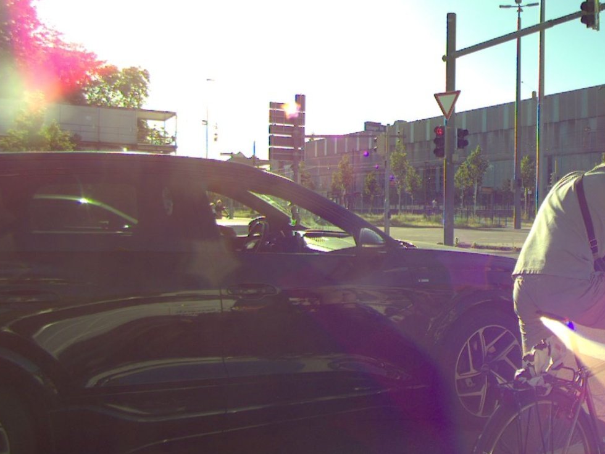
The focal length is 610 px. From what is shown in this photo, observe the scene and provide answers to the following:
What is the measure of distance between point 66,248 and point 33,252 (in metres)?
0.28

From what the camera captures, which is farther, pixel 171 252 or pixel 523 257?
pixel 171 252

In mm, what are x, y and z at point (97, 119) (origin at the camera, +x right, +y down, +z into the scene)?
(-14594, -7654, 48038)

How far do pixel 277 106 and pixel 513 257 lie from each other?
31.6m

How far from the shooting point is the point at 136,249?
3096 mm

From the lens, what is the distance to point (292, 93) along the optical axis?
33719 mm

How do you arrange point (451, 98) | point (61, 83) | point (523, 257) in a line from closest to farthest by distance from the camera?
point (523, 257), point (451, 98), point (61, 83)

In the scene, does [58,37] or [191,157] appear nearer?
[191,157]

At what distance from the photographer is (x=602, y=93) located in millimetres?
72222

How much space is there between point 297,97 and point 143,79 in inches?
1526

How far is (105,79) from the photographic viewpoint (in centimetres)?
6777

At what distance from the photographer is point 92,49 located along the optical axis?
230 feet

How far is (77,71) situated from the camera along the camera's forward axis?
220 feet

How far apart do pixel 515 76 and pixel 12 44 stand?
127 feet

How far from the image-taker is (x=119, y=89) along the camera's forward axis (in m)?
66.6

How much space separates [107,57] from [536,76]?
62747mm

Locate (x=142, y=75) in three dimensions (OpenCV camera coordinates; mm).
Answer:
(-16968, -16122, 70700)

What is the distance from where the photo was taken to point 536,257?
2381 mm

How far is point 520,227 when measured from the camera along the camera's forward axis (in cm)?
243

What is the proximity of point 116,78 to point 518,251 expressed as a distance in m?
69.8

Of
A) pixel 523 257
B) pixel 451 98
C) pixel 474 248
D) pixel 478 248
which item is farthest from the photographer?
pixel 451 98

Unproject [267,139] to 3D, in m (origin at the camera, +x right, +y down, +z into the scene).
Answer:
(-1.71, -4.51, 33.31)

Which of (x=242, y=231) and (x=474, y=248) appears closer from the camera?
(x=474, y=248)
